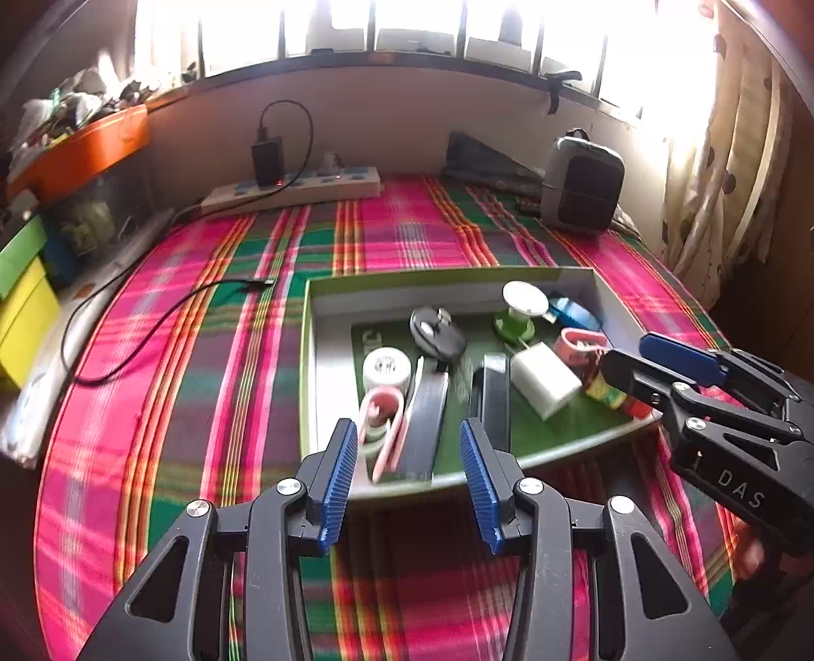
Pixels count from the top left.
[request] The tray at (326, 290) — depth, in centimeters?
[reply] Around 21.1 centimeters.
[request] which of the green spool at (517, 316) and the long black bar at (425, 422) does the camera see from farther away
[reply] The green spool.
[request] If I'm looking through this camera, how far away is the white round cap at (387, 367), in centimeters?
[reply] Around 17.7 centimeters.
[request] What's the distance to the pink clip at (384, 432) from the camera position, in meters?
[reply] Around 0.156 meters.
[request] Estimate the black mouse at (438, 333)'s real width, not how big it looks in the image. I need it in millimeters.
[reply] Around 42 millimeters.
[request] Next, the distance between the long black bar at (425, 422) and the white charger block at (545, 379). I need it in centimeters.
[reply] Around 7.7 centimeters.
